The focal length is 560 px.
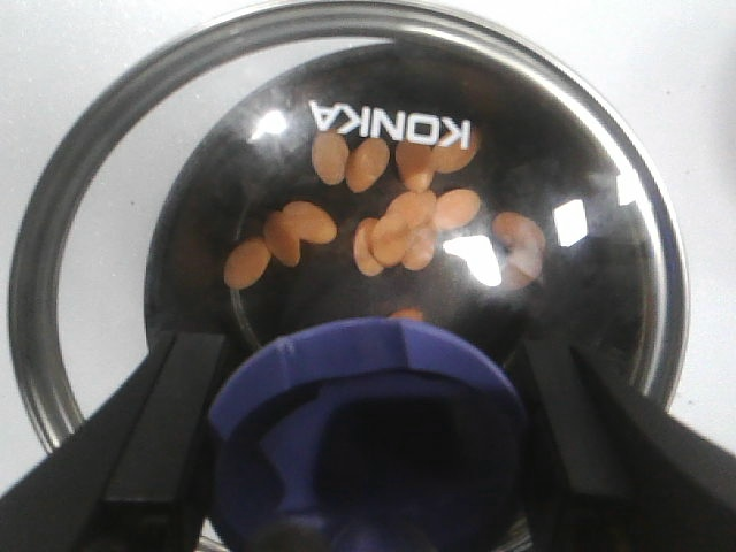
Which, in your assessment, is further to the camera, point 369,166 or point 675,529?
point 369,166

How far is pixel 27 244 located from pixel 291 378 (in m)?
0.103

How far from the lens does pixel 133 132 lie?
0.836 ft

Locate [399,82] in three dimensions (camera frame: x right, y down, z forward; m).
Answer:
(0.013, -0.073, 0.244)

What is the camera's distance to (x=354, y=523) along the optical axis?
93 millimetres

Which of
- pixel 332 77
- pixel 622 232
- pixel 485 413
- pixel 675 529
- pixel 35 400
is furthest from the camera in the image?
pixel 332 77

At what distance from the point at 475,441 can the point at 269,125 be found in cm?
18.7

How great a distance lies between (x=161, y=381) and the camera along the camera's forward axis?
91 mm

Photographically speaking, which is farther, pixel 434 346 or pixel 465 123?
pixel 465 123

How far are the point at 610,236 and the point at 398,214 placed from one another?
0.089m

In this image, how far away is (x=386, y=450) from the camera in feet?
0.310

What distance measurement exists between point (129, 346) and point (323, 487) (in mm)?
201

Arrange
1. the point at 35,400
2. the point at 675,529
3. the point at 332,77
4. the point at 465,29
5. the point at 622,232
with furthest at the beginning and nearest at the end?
the point at 332,77 > the point at 622,232 > the point at 465,29 > the point at 35,400 > the point at 675,529

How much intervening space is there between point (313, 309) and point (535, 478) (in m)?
0.177

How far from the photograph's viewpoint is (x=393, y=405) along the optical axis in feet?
0.304

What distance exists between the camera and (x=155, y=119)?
0.833 ft

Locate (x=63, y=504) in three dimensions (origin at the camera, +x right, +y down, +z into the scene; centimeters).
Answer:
(-3.6, 3.0, 6.7)

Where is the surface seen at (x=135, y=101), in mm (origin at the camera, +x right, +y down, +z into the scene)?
(-67, -42, 162)

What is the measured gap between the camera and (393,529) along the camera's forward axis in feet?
0.301

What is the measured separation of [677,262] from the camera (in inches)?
7.18

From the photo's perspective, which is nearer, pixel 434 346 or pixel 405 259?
pixel 434 346

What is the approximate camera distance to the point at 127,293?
10.37 inches

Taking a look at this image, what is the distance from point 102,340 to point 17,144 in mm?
96
